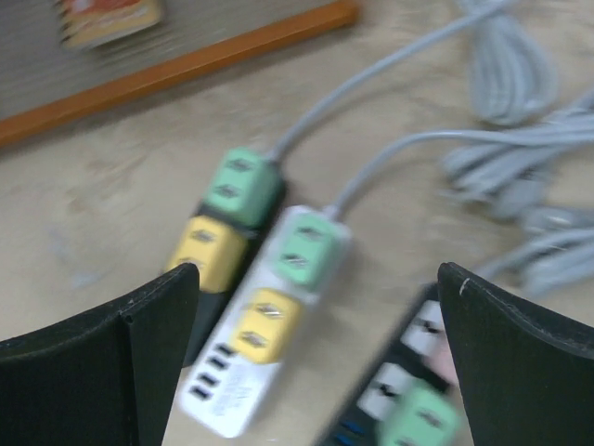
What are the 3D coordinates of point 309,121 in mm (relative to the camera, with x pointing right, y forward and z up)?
(11, 334, 84)

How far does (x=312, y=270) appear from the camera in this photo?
22.9 cm

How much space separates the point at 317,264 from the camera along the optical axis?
0.230 m

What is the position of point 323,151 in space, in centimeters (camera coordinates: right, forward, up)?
(2.2, 32.8, 5.8)

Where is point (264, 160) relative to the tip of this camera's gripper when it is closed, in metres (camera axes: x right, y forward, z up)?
(-0.027, 0.104, 0.057)

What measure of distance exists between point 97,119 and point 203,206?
0.179 meters

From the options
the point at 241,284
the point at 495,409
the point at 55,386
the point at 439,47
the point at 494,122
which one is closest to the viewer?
the point at 55,386

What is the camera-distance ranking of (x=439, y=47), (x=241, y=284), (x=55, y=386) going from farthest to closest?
(x=439, y=47), (x=241, y=284), (x=55, y=386)

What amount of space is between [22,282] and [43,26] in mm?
239

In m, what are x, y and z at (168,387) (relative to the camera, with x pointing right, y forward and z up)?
(-0.039, 0.123, -0.050)

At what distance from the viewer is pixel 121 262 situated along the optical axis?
0.327 m

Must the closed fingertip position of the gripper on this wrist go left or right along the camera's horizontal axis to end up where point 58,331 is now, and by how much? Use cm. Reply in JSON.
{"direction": "left", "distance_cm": 5.9}

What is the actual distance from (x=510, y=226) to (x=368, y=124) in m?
0.137

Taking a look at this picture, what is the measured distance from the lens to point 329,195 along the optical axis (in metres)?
0.319

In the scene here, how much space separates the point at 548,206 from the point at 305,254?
0.654 feet

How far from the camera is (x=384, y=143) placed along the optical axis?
12.74 inches

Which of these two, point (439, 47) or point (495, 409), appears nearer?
point (495, 409)

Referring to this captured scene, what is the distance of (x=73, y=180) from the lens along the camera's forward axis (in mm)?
350

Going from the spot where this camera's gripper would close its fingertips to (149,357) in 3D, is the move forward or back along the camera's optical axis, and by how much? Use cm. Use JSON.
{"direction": "back", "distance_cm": 4.0}

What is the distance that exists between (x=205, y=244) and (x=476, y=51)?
0.894 ft

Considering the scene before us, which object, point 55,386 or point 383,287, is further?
point 383,287

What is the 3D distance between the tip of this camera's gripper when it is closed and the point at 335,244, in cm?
8.7

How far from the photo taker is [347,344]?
290 millimetres

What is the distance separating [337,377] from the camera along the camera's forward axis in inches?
11.24

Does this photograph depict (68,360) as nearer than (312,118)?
Yes

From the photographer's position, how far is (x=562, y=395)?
0.227ft

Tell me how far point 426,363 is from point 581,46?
29.3 cm
